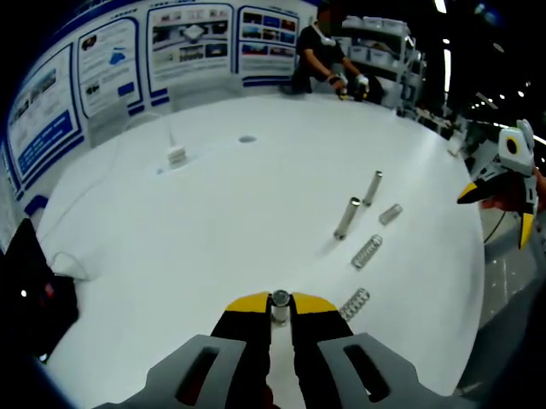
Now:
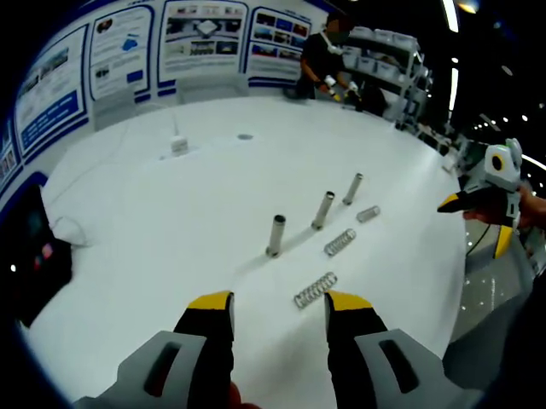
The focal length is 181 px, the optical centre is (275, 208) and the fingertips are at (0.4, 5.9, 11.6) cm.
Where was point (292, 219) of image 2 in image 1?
[311, 230]
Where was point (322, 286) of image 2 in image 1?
[354, 305]
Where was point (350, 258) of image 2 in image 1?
[379, 268]
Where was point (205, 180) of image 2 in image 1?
[209, 192]
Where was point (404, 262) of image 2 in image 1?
[431, 262]
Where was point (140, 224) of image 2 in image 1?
[142, 250]
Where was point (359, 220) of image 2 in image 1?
[382, 222]
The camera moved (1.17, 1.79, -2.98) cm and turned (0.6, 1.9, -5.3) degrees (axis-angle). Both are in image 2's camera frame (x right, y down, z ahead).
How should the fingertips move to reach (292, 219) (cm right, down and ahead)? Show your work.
In image 1: (311, 230)
Lens distortion: small
With the camera's turn undone = (311, 230) rotated by (-0.6, -1.9, 5.3) degrees = (303, 235)
Disparity in y = 235 - 219 = 16 px
Pixels from centre = 235 - 208 = 27 px
Depth = (focal length * move down - pixels from centre * move ahead) / disparity = (181 * 1.79 - 27 * (-2.98)) / 16 = (323.99 - (-80.46)) / 16 = 404.45 / 16 = 25.3 cm
Right of the camera = (x - centre x) * depth / focal length = (292 - 275) * 25.3 / 181 = 2.4 cm
Down from the camera = (y - centre y) * depth / focal length = (219 - 208) * 25.3 / 181 = 1.5 cm
From the fingertips = (right, down, depth) - fingertips = (2.4, 1.5, 25.3) - (0.4, 5.9, 11.6) = (2.0, -4.4, 13.7) cm
Would the fingertips close on that exact spot? no
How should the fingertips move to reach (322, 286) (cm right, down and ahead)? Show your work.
In image 1: (354, 305)
Lens distortion: too large to triangulate
Estimated depth ~ 17.2 cm
Right of the camera ~ 4.8 cm
Down from the camera ~ 8.1 cm
From the fingertips = (right, down, depth) - fingertips = (4.8, 8.1, 17.2) - (0.4, 5.9, 11.6) = (4.4, 2.2, 5.6) cm
Would the fingertips close on that exact spot? no
